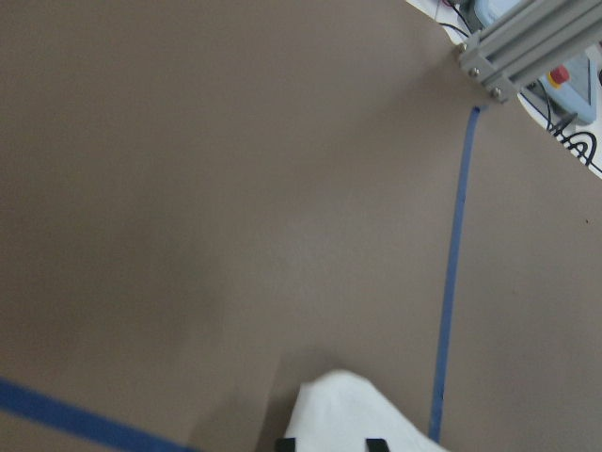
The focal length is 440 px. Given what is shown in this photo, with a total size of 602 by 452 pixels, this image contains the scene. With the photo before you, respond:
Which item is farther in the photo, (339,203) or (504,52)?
(504,52)

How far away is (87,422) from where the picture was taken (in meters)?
0.19

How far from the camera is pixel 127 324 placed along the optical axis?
209mm

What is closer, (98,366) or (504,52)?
(98,366)

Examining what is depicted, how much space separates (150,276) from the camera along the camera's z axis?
0.22 metres

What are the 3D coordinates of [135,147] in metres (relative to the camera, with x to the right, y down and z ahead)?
(-0.090, -0.044, 0.238)

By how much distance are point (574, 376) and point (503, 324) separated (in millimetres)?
95

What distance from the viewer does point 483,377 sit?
320mm

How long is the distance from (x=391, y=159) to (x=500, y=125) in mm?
171

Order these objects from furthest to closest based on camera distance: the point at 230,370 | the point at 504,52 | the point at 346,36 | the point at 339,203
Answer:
1. the point at 504,52
2. the point at 346,36
3. the point at 339,203
4. the point at 230,370

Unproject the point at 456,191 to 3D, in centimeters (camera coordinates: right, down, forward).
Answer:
(13.2, -3.1, 37.1)

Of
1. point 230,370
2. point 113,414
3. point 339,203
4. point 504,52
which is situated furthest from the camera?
point 504,52

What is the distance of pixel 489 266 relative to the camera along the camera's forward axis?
36.3 cm

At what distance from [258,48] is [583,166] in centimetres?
41.9

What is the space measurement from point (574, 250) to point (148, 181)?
41.8 centimetres

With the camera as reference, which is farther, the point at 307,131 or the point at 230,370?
the point at 307,131

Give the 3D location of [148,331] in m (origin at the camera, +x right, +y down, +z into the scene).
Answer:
(-0.075, 0.050, 0.213)

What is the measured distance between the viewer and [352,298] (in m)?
0.28

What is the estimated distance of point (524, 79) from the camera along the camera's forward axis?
41.2cm

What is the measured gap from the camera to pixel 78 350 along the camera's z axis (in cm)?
19.6

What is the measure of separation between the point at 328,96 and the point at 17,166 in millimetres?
208

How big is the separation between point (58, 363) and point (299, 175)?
0.17m

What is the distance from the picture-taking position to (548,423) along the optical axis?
342mm
